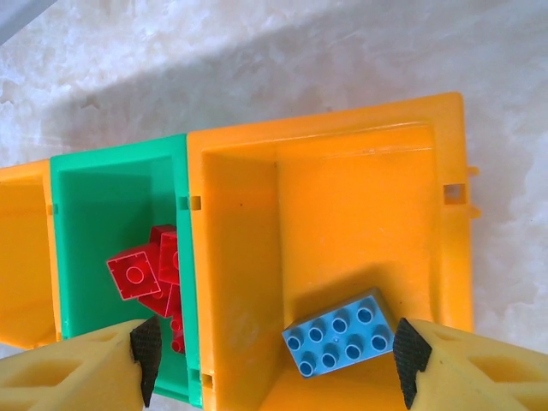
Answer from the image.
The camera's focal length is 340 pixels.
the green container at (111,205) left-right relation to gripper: left
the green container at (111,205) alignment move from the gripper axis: 122 mm to the left, 35 mm down
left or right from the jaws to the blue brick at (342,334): right
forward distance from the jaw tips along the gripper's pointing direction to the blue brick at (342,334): 73 mm
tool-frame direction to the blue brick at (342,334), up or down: down
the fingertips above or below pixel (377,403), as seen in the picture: above
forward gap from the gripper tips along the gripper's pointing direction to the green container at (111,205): 159 mm
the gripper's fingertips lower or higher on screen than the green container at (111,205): lower
